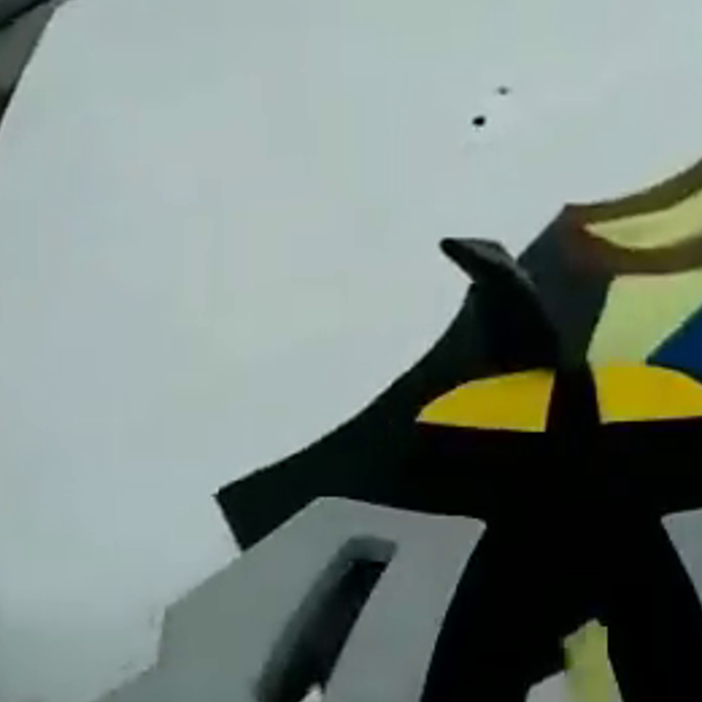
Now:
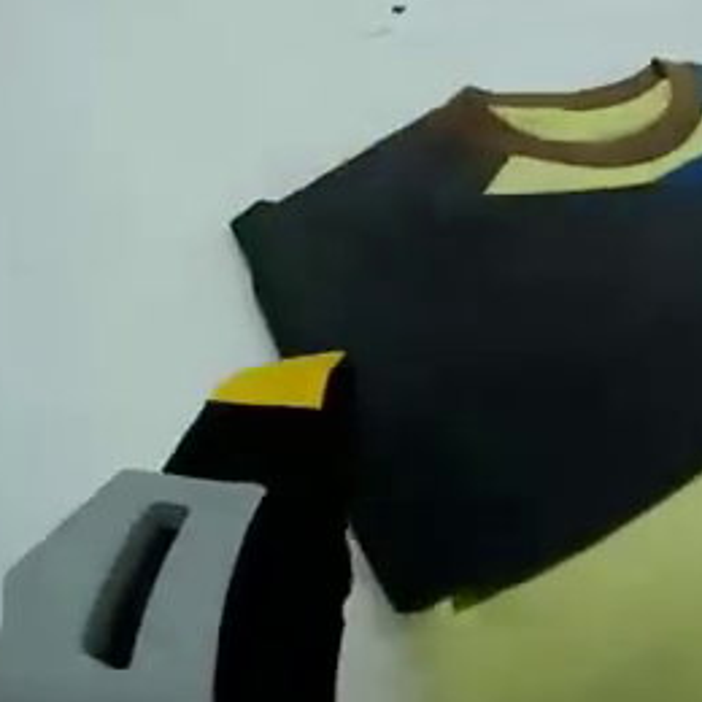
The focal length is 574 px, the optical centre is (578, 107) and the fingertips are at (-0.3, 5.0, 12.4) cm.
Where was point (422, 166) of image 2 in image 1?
[541, 298]
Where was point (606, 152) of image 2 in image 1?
[696, 250]
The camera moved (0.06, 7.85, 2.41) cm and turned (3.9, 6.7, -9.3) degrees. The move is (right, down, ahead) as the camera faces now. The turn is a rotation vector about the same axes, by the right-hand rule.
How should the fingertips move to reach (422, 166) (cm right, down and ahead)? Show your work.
Match in image 1: (541, 298)
Lens distortion: small
Without the rotation = (541, 298) rotated by (-3.9, -6.7, 9.3) degrees = (436, 332)
Parallax in y = 332 - 166 = 166 px
Pixels from centre = 332 - 107 = 225 px
Depth = (focal length * move down - pixels from centre * move ahead) / parallax = (574 * 7.85 - 225 * 2.41) / 166 = (4505.9 - 542.25) / 166 = 3963.65 / 166 = 23.9 cm
Right of the camera ~ -6.7 cm
Down from the camera ~ 2.5 cm
From the fingertips = (right, down, depth) - fingertips = (-6.7, 2.5, 23.9) - (-0.3, 5.0, 12.4) = (-6.4, -2.5, 11.5) cm
Would closing now pinch that exact spot? no
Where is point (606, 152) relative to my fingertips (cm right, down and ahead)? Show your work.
Match in image 1: (696, 250)
Lens distortion: small
Without the rotation = (696, 250) rotated by (-3.9, -6.7, 9.3) degrees = (602, 302)
Parallax in y = 302 - 152 = 150 px
Pixels from centre = 302 - 107 = 195 px
Depth = (focal length * move down - pixels from centre * move ahead) / parallax = (574 * 7.85 - 195 * 2.41) / 150 = (4505.9 - 469.95) / 150 = 4035.95 / 150 = 26.9 cm
Right of the camera = (x - centre x) * depth / focal length = (606 - 578) * 26.9 / 574 = 1.3 cm
Down from the camera = (y - centre y) * depth / focal length = (152 - 107) * 26.9 / 574 = 2.1 cm
From the fingertips = (right, down, depth) - fingertips = (1.3, 2.1, 26.9) - (-0.3, 5.0, 12.4) = (1.6, -2.9, 14.5) cm
Would closing now pinch that exact spot? no
